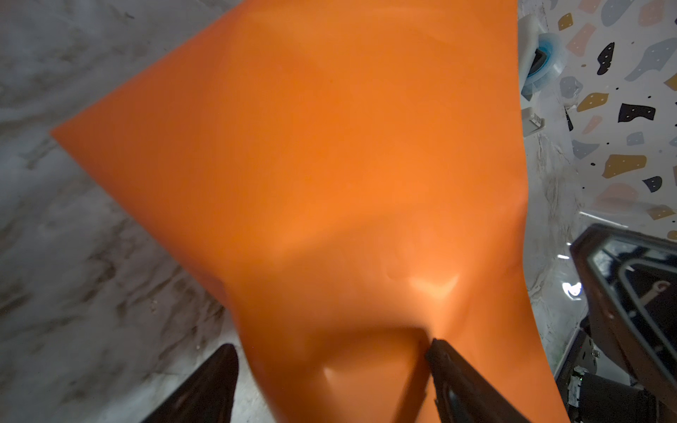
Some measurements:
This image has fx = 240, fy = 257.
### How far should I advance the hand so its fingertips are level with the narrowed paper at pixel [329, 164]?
0.010 m

